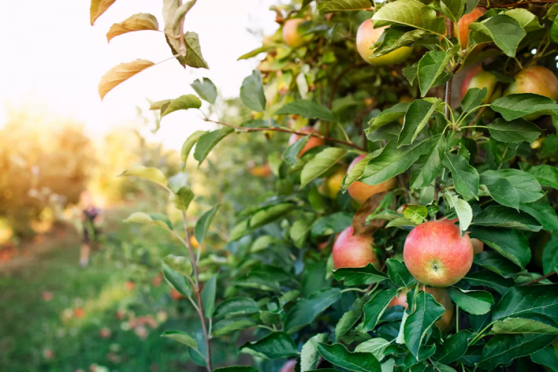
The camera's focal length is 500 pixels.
Question: In the real world, how wide is the apple at pixel <437, 254>, in cm? Roughly is fine.
Answer: 7 cm

Question: how far the green leaf at pixel <506, 219> from the apple at pixel <437, 254>
[cm] Roughly is fine.
Answer: 9 cm

